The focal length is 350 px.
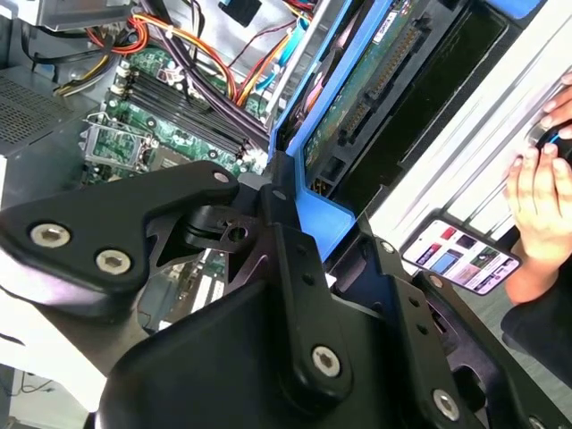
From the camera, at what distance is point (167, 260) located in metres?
0.097

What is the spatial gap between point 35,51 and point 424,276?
0.435m

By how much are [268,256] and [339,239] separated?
0.158ft

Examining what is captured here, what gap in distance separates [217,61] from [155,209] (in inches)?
9.36

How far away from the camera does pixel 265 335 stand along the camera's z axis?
7.2cm

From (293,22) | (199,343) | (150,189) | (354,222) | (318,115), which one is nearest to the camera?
(199,343)

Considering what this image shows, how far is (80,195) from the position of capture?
0.076 meters

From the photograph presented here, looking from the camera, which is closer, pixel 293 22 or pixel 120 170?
pixel 293 22

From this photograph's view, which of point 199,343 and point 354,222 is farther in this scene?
point 354,222

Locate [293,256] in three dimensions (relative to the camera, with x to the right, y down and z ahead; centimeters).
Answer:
(0.2, 1.1, 8.7)

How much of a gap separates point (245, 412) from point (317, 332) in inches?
0.78

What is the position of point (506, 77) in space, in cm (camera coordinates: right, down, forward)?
(23.6, -14.4, 37.3)

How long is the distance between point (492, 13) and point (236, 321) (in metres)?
0.110

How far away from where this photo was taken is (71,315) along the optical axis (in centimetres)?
6.4

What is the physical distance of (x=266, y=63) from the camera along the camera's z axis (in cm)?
30.4

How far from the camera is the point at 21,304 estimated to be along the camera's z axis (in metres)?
0.062

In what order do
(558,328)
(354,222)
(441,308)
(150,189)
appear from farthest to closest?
(558,328), (354,222), (441,308), (150,189)

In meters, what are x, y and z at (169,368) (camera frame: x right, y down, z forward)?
(-0.019, 0.025, 0.057)

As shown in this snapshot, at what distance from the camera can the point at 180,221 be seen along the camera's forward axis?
101 millimetres

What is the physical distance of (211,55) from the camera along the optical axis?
284 mm

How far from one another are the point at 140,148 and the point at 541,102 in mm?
449

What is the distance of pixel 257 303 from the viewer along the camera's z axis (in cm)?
7.8

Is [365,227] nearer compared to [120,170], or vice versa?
[365,227]
